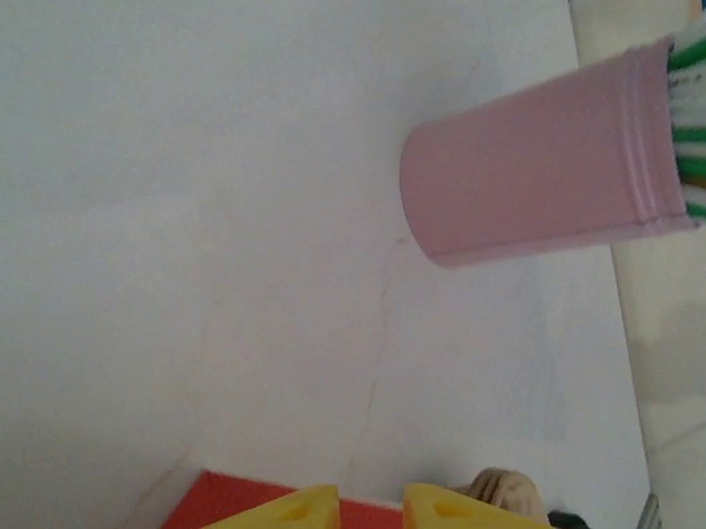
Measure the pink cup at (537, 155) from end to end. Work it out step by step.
True size ≈ 15.4 cm
Edges: (401, 177), (670, 135)
Apparent size = √((670 - 401)² + (177 - 135)²) = 272 px
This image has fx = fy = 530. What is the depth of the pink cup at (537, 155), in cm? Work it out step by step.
Distance from the camera = focal length · true size / apparent size = 530 · 15.4 / 272 = 30.0 cm
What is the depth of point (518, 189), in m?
0.30
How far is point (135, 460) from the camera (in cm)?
20.1
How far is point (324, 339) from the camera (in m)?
0.28
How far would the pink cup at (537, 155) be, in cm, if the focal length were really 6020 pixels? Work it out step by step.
Distance from the camera = focal length · true size / apparent size = 6020 · 15.4 / 272 = 340.8 cm
